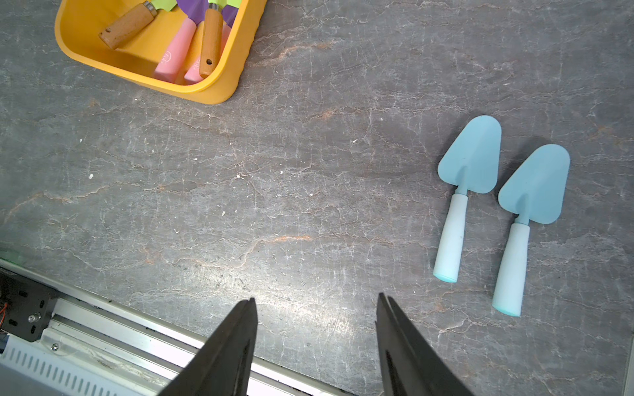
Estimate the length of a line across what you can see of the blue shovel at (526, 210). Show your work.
Real span ~ 18.6 cm
Endpoints: (494, 293), (553, 144)
Apparent span = sqrt((553 - 494)**2 + (293 - 144)**2) = 160 px
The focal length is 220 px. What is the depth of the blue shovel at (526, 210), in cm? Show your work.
Distance from the camera = focal length * real span / apparent span = 220 * 18.6 / 160 = 25.6 cm
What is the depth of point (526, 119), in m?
0.303
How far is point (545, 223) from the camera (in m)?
0.282
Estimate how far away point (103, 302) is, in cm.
33.0
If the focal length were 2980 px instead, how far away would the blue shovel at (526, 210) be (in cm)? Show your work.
Distance from the camera = focal length * real span / apparent span = 2980 * 18.6 / 160 = 346.4 cm
